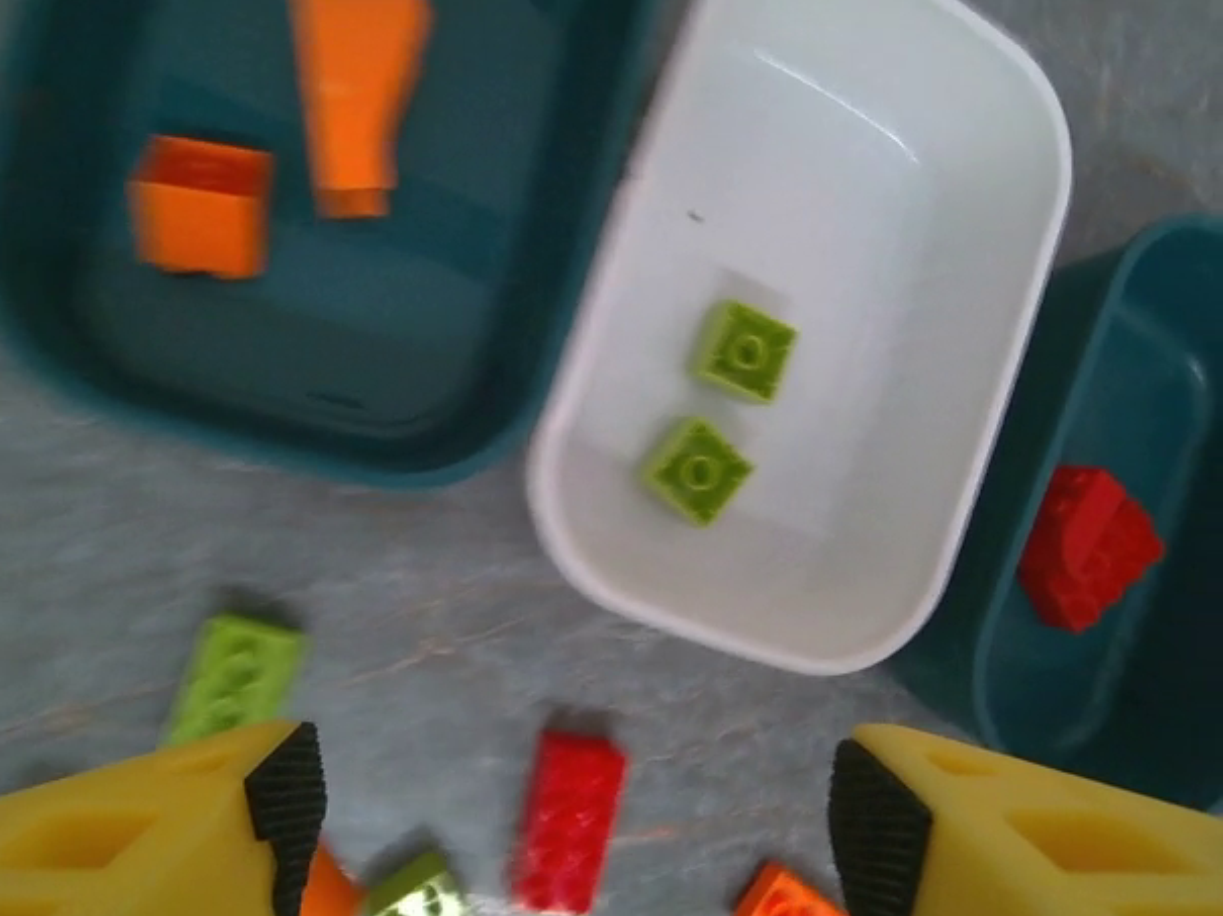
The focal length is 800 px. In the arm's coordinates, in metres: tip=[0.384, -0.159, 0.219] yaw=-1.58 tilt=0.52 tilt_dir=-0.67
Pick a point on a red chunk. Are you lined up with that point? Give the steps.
Red chunk: at (1086, 546)
Spot straight below the gripper: (394, 536)
Gap right in the image ≈ 0.296 m
Gap up in the image ≈ -0.017 m
Image right, in the arm's axes = (cos(yaw), sin(yaw)) = (cos(-1.58), sin(-1.58)) = (-0.009, -1.000)
Image up, in the arm's axes = (-sin(yaw), cos(yaw)) = (1.000, -0.009)
Move = gap right × image right + gap up × image up = 0.296 × (-0.009, -1.000) + (-0.017) × (1.000, -0.009) = (-0.020, -0.296) m
Target = tip + move = (0.384, -0.159) + (-0.020, -0.296) = (0.364, -0.455) m
Length of the move = √((-0.020)² + (-0.296)²) = 0.297 m
Lined up (within 0.02 m)? 0.297 ≥ 0.02, so no
